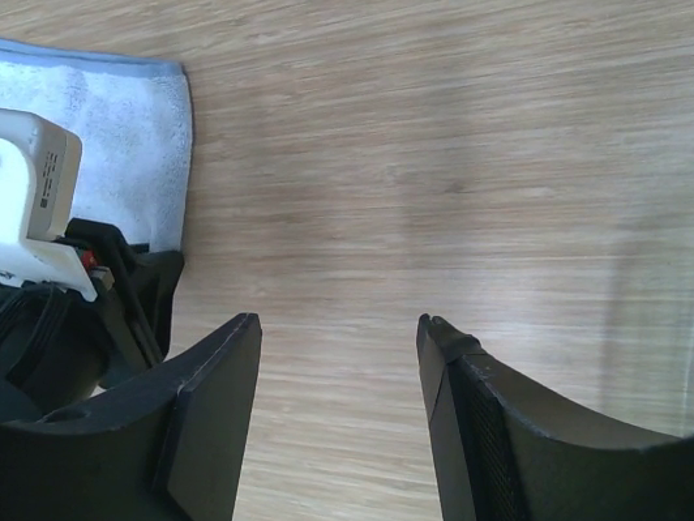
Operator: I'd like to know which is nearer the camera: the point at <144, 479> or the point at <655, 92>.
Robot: the point at <144, 479>
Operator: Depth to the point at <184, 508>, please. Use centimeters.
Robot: 8.3 centimeters
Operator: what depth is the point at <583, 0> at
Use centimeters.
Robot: 22.5 centimeters
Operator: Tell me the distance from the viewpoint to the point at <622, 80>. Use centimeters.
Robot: 22.6 centimeters
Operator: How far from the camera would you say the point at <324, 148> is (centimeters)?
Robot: 28.5 centimeters
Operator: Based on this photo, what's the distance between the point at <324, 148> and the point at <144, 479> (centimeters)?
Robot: 23.7 centimeters
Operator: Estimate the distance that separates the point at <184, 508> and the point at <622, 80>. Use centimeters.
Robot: 23.9 centimeters
